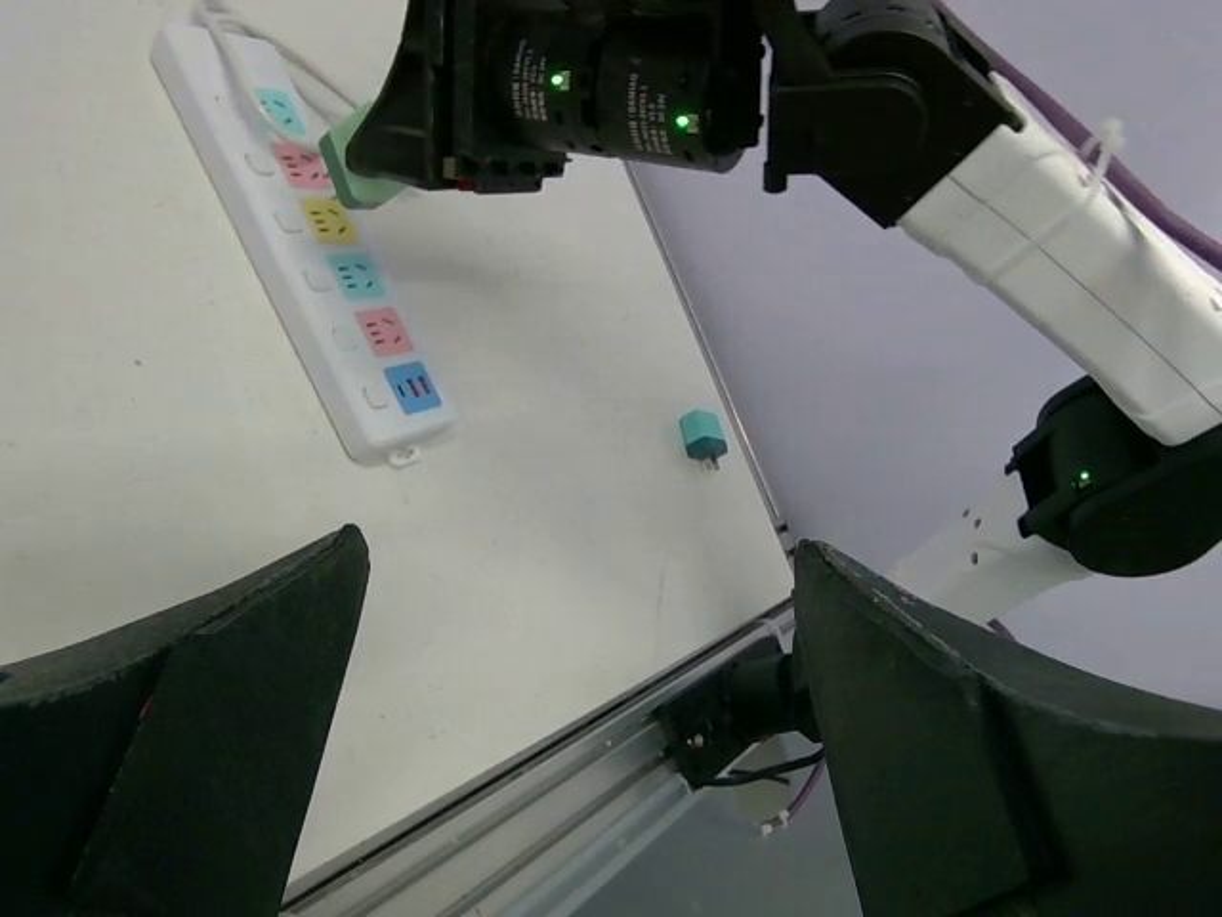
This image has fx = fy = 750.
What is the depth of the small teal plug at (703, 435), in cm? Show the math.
True span ≈ 5.5 cm
Edge pixels: (703, 409), (703, 463)
Span in the image = 463 − 409 = 54 px
Depth = focal length × true span ÷ span in the image = 750 × 5.5 ÷ 54 = 76.4 cm
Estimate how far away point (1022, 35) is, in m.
0.707
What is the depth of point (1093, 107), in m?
0.680
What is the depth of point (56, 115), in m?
0.418
